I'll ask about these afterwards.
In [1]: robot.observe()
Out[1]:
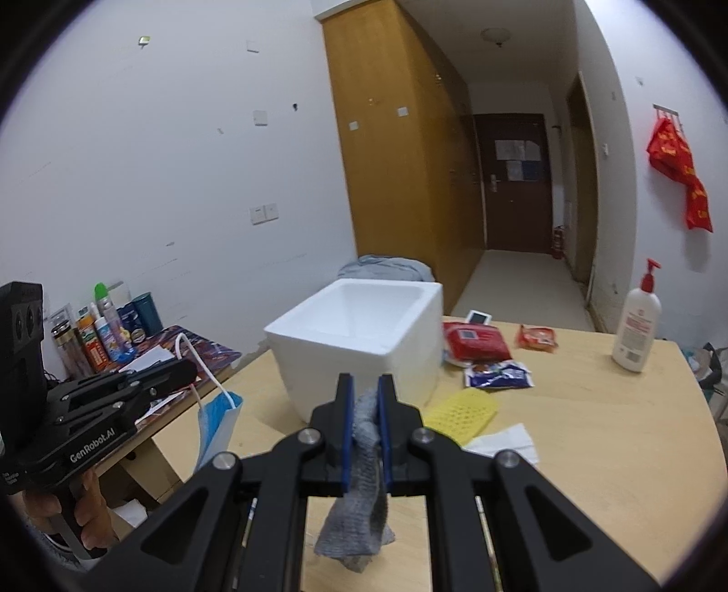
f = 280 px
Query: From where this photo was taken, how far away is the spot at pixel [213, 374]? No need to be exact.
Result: Approx. 54 centimeters.
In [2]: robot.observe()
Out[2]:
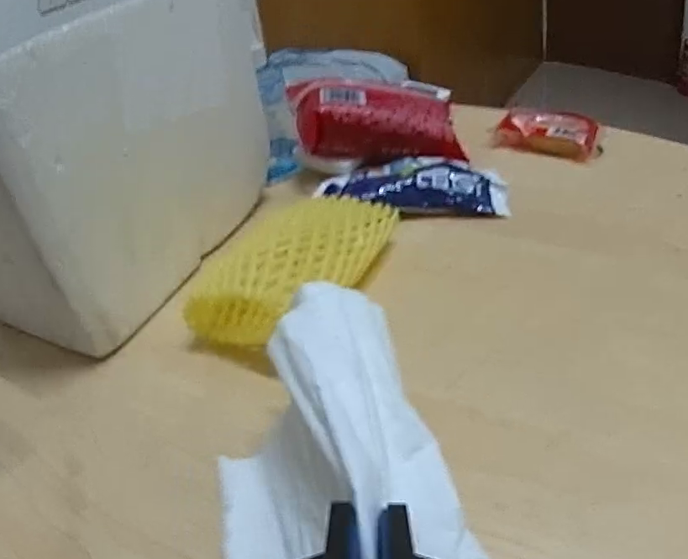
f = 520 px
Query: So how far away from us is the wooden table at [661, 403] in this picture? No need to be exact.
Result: Approx. 18 centimeters.
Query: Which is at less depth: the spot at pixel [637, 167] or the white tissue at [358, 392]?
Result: The white tissue at [358, 392].
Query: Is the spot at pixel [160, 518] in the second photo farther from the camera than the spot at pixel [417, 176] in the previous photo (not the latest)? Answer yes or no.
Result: No.
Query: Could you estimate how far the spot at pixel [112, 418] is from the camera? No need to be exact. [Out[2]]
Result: Approx. 21 centimeters.
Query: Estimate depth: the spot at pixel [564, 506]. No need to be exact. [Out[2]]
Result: Approx. 15 centimeters.
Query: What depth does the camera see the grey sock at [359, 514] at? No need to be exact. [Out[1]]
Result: Approx. 8 centimeters.
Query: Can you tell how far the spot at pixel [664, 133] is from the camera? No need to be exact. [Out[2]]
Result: Approx. 232 centimeters.
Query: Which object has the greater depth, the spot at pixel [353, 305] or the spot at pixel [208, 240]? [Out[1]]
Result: The spot at pixel [208, 240].
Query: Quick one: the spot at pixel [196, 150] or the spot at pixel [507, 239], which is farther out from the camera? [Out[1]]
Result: The spot at pixel [507, 239].
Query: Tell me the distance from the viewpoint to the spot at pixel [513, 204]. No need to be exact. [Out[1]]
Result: Approx. 337 centimeters.
